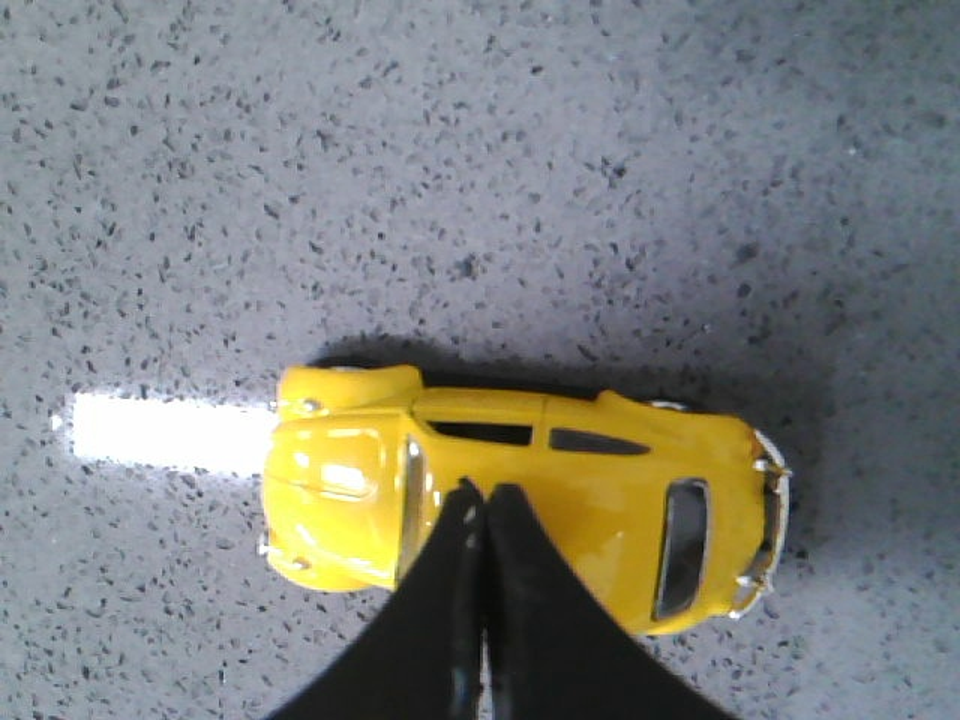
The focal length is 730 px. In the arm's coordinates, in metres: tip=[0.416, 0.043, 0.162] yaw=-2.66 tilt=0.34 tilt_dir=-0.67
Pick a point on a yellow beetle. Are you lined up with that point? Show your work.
Yellow beetle: at (662, 501)
Where the gripper would land: (518, 471)
Offset right in the image ≈ 0.029 m
Offset up in the image ≈ 0.002 m
Image right, in the arm's axes = (cos(yaw), sin(yaw)) = (cos(-2.66), sin(-2.66)) = (-0.886, -0.463)
Image up, in the arm's axes = (-sin(yaw), cos(yaw)) = (0.463, -0.886)
Move = offset right × image right + offset up × image up = 0.029 × (-0.886, -0.463) + 0.002 × (0.463, -0.886) = (-0.025, -0.015) m
Target = tip + move = (0.416, 0.043) + (-0.025, -0.015) = (0.391, 0.028) m
Distance to move = √((-0.025)² + (-0.015)²) = 0.029 m
Lined up (within 0.02 m)? 0.029 ≥ 0.02, so no
